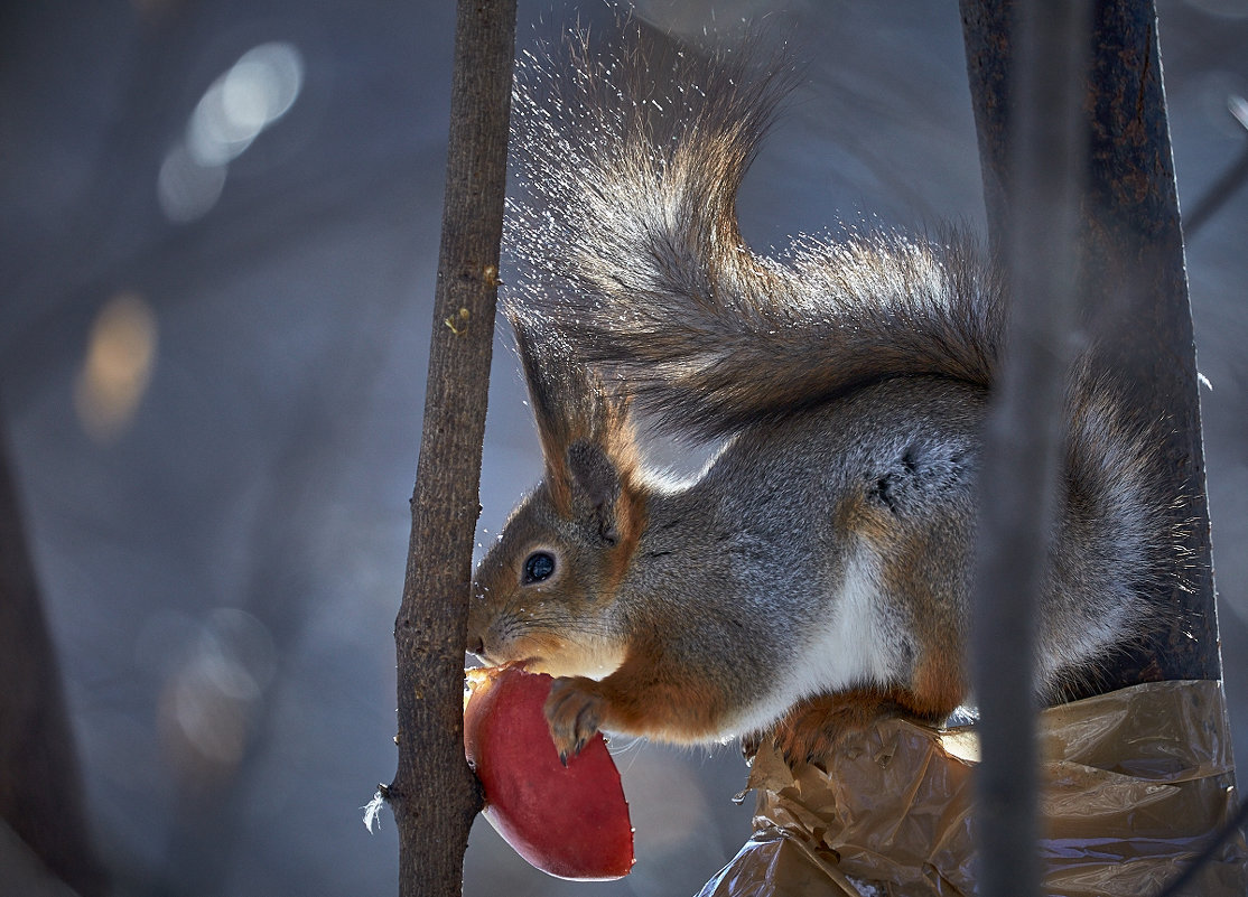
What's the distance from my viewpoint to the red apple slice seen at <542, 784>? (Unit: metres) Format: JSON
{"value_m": 0.355}
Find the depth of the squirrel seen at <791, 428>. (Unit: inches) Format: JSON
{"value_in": 17.2}
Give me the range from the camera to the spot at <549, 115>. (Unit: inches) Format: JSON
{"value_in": 15.7}
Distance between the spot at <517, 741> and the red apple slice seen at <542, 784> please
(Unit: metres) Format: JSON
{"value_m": 0.013}
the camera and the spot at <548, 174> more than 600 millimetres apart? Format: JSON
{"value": false}
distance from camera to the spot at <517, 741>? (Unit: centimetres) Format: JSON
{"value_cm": 36.1}
